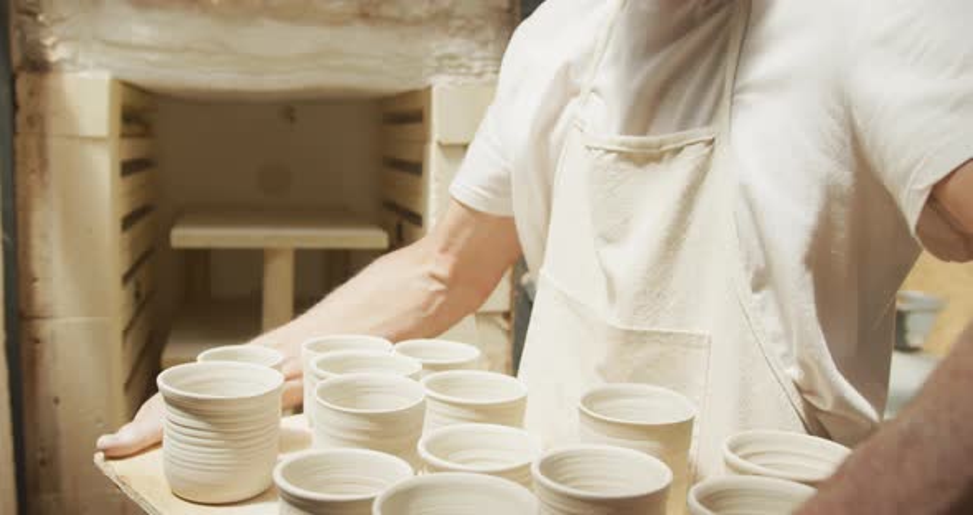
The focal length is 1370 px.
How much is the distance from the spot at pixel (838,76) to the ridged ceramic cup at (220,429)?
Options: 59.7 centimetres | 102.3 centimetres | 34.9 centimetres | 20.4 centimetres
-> 59.7 centimetres
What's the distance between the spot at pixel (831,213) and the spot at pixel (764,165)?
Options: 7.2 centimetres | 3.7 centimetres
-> 7.2 centimetres
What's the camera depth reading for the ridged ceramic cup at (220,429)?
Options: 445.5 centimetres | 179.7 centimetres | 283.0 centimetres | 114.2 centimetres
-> 114.2 centimetres
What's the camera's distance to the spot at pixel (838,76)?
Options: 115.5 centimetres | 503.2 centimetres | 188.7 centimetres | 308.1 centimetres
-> 115.5 centimetres
